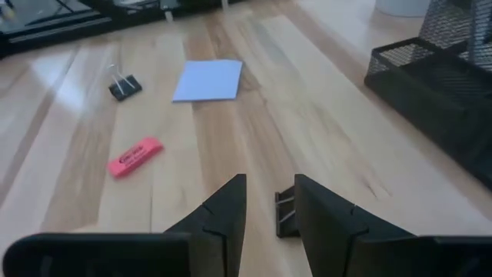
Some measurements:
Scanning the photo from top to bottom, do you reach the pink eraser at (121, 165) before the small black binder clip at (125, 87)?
No.

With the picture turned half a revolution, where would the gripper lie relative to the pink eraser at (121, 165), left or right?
Left.

